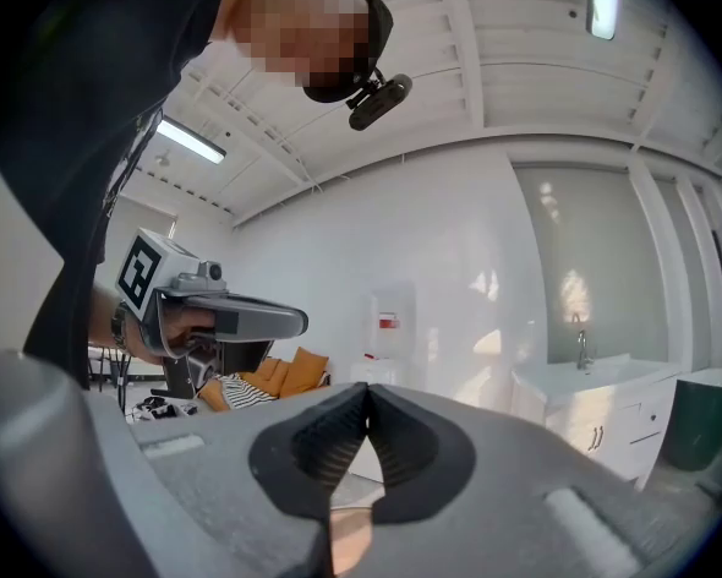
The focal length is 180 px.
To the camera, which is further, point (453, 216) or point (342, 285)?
point (342, 285)

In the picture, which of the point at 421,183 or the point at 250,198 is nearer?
the point at 421,183

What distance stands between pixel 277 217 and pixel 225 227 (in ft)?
4.60

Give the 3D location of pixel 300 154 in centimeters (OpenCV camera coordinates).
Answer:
(-74.3, -163.3, 189.3)

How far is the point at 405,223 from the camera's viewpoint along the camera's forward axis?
5.228 feet

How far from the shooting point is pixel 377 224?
1.73m

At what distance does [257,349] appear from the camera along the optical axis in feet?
0.59

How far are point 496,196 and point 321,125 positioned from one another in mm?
1828

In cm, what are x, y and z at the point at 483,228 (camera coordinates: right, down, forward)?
(98.9, -49.3, 127.2)

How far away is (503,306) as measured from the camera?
1121mm

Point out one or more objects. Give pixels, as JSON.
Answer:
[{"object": "sink counter", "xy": [579, 382]}]

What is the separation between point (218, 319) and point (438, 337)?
4.629 feet

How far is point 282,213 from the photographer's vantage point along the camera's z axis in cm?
253.5

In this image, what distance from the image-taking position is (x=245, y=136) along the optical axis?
1.37 m

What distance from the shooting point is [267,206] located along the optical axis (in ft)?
8.54

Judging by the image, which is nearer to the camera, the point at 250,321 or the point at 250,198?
the point at 250,321

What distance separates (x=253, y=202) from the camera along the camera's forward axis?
9.062ft

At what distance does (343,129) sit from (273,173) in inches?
46.17
